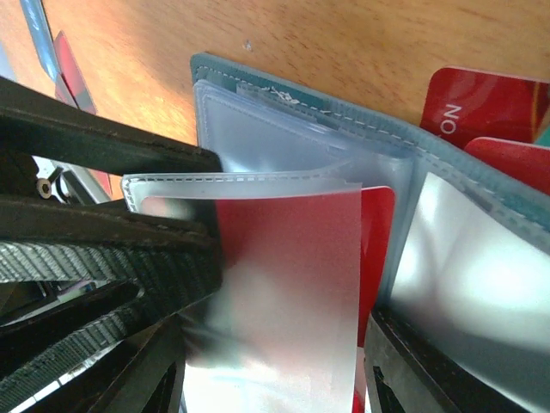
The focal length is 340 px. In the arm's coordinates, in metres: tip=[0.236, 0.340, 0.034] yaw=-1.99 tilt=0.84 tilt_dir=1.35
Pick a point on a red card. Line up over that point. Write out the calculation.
Red card: pixel (470, 103)
Spot straight below the gripper: (274, 324)
Gap right in the image ≈ 0.024 m
Gap up in the image ≈ 0.062 m
Image right, in the arm's axes = (cos(yaw), sin(yaw)) = (cos(-1.99), sin(-1.99)) = (-0.407, -0.913)
Image up, in the arm's axes = (-sin(yaw), cos(yaw)) = (0.913, -0.407)
Move = gap right × image right + gap up × image up = 0.024 × (-0.407, -0.913) + 0.062 × (0.913, -0.407) = (0.047, -0.047) m
Goal = tip + move = (0.236, 0.340) + (0.047, -0.047) = (0.283, 0.293) m
Distance to move = √(0.047² + (-0.047)²) = 0.066 m
Lined up before moving (within 0.02 m)? 0.066 ≥ 0.02, so no
